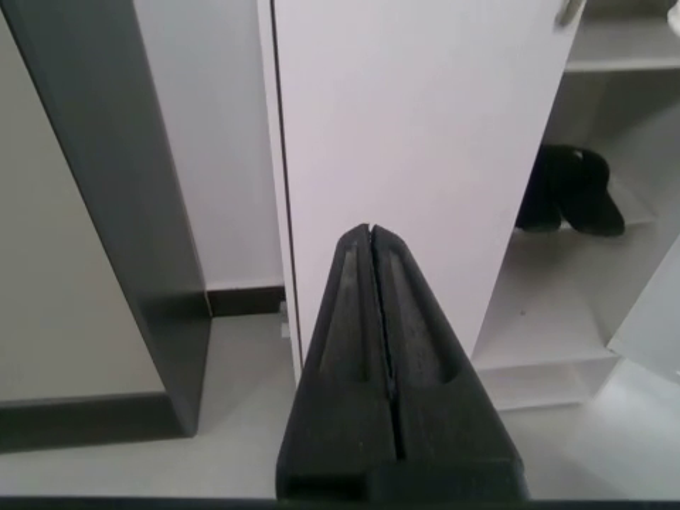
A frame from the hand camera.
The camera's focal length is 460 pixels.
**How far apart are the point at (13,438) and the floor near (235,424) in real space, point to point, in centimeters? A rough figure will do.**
36

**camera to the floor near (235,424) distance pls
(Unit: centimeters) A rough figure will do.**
80

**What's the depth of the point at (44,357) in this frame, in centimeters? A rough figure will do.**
60

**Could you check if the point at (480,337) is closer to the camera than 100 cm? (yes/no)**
yes

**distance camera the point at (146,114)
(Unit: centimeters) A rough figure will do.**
64

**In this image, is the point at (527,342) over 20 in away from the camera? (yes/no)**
yes

